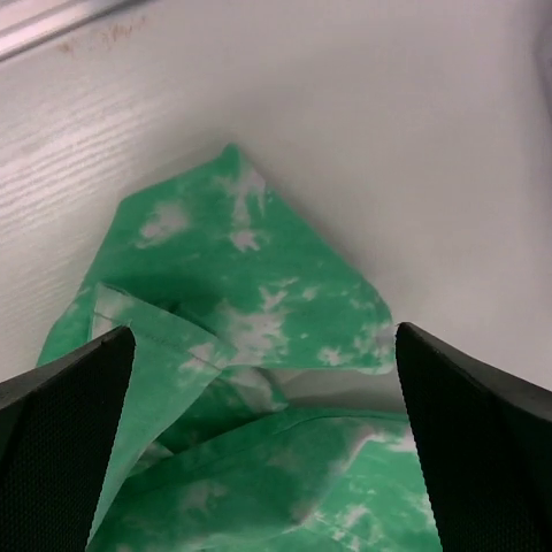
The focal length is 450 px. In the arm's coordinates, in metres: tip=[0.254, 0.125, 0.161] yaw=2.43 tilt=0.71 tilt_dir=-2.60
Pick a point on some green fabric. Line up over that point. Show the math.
Green fabric: pixel (229, 292)
Where the gripper would land: (206, 266)
Gap right in the image ≈ 0.014 m
Gap up in the image ≈ -0.016 m
Image right, in the arm's axes = (cos(yaw), sin(yaw)) = (cos(2.43), sin(2.43)) = (-0.757, 0.653)
Image up, in the arm's axes = (-sin(yaw), cos(yaw)) = (-0.653, -0.757)
Move = gap right × image right + gap up × image up = 0.014 × (-0.757, 0.653) + (-0.016) × (-0.653, -0.757) = (0.000, 0.021) m
Target = tip + move = (0.254, 0.125) + (0.000, 0.021) = (0.254, 0.146) m
Length of the move = √(0.000² + 0.021²) = 0.021 m
Lined up already (within 0.02 m)? 0.021 ≥ 0.02, so no
